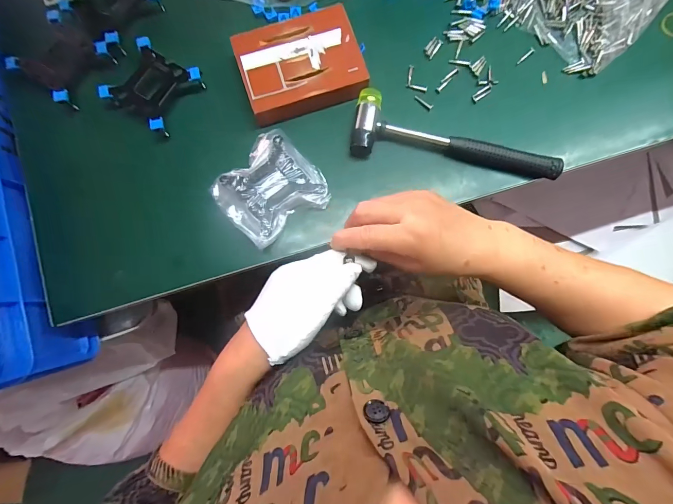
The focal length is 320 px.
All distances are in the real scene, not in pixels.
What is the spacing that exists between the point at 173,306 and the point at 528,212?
39.40 inches

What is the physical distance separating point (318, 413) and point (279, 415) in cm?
3.0

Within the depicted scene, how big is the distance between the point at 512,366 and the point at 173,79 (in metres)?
0.45

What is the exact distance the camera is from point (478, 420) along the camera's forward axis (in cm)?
17.4

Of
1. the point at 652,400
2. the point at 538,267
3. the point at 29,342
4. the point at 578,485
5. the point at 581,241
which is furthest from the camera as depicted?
the point at 581,241

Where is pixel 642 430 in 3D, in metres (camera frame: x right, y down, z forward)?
(0.148, 0.086, 0.157)

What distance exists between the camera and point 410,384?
0.22m

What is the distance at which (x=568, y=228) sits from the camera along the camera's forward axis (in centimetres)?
93.0

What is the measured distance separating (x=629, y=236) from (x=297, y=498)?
1.04 m

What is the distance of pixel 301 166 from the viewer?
1.236ft

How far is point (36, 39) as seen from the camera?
1.310 feet

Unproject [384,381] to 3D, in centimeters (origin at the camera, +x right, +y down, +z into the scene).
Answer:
(3.5, 9.4, 23.6)

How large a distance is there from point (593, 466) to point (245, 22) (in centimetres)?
52.3

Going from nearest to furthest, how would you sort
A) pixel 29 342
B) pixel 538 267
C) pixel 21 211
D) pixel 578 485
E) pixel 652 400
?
pixel 578 485
pixel 652 400
pixel 538 267
pixel 29 342
pixel 21 211

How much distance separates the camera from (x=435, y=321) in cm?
27.2

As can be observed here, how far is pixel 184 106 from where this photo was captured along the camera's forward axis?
394 mm

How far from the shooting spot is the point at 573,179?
0.90 m

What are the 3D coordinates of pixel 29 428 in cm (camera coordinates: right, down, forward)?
(-56.7, 32.6, 59.9)

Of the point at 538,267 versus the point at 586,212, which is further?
the point at 586,212

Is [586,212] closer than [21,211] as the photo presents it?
No

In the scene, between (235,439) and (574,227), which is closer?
(235,439)

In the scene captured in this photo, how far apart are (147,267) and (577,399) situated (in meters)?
0.41

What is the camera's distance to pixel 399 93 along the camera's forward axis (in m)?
0.40
